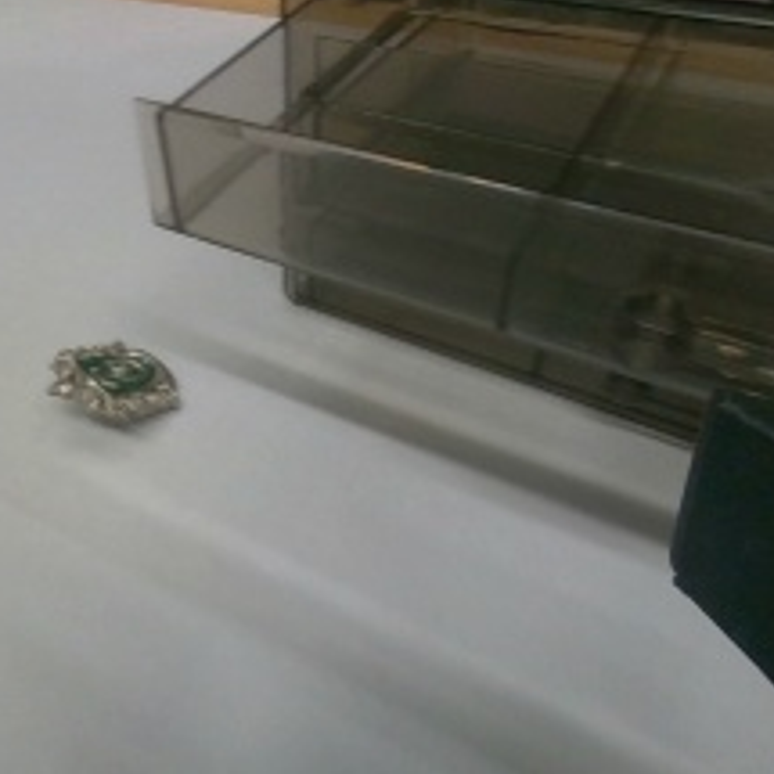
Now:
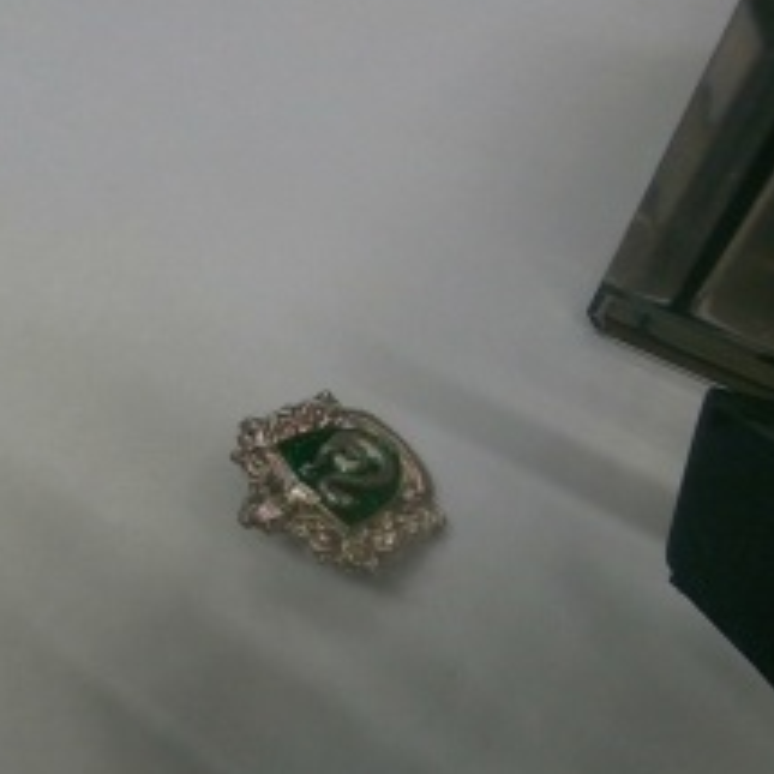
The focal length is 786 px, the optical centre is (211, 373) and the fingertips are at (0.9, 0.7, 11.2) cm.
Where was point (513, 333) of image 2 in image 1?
[240, 306]
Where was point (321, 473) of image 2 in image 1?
[102, 373]
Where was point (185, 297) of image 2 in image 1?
[39, 295]
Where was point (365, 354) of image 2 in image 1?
[147, 321]
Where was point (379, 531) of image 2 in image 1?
[131, 399]
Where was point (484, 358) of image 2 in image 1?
[219, 319]
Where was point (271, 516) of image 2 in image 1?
[66, 391]
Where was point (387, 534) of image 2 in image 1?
[135, 401]
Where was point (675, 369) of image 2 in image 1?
[336, 319]
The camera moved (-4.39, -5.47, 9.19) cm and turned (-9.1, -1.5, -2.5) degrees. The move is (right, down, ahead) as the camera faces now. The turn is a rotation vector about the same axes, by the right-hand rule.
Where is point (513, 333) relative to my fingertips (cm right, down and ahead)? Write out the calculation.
In image 1: (240, 306)
Lens distortion: small
Corrected for the turn = (240, 306) rotated by (9.1, 1.5, 2.5) degrees = (267, 179)
Parallax in x = 267 - 513 = -246 px
Pixels from centre = 267 - 211 = 56 px
Depth = (focal length × move right - pixels from centre × move ahead) / parallax = (786 × (-4.39) - 56 × 9.19) / (-246) = (-3450.54 - 514.64) / (-246) = -3965.18 / (-246) = 16.1 cm
Right of the camera = (x - centre x) × depth / focal length = (513 - 211) × 16.1 / 786 = 6.2 cm
Down from the camera = (y - centre y) × depth / focal length = (333 - 373) × 16.1 / 786 = -0.8 cm
Offset = (right, down, depth) - fingertips = (6.2, -0.8, 16.1) - (0.9, 0.7, 11.2) = (5.3, -1.5, 4.9) cm
Between the fingers? no
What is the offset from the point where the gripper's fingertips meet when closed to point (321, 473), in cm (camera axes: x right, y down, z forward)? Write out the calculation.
In image 1: (102, 373)
Lens distortion: small
Corrected for the turn = (102, 373) rotated by (9.1, 1.5, 2.5) degrees = (124, 243)
Parallax in y = 243 - 473 = -230 px
Pixels from centre = 243 - 373 = -130 px
Depth = (focal length × move down - pixels from centre × move ahead) / parallax = (786 × (-5.47) - (-130) × 9.19) / (-230) = (-4299.42 - (-1194.7)) / (-230) = -3104.72 / (-230) = 13.5 cm
Right of the camera = (x - centre x) × depth / focal length = (321 - 211) × 13.5 / 786 = 1.9 cm
Down from the camera = (y - centre y) × depth / focal length = (473 - 373) × 13.5 / 786 = 1.7 cm
Offset = (right, down, depth) - fingertips = (1.9, 1.7, 13.5) - (0.9, 0.7, 11.2) = (1.0, 1.0, 2.3) cm
Between the fingers? no
